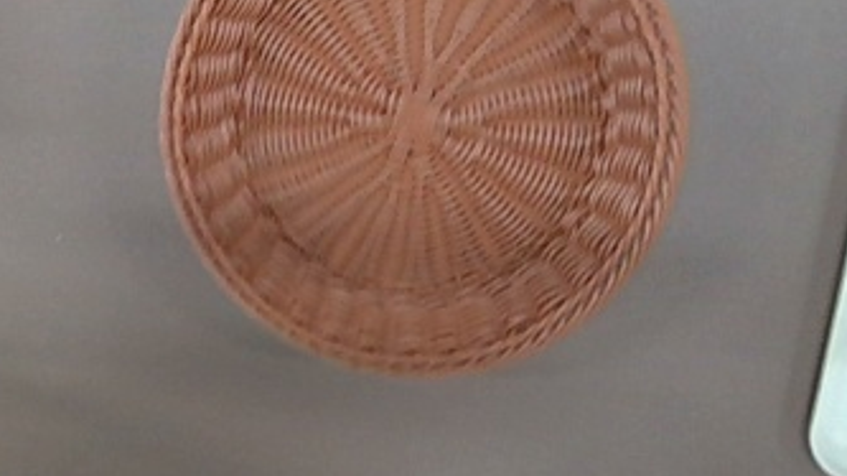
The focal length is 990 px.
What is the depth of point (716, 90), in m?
0.578
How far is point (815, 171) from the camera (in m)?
0.582
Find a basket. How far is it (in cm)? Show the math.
Location: (426, 103)
Edges: (164, 113), (685, 113)
Apparent size = 685 - 164 = 521 px
True size ≈ 28.7 cm
Depth = focal length * true size / apparent size = 990 * 28.7 / 521 = 54.5 cm
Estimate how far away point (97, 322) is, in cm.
66.4
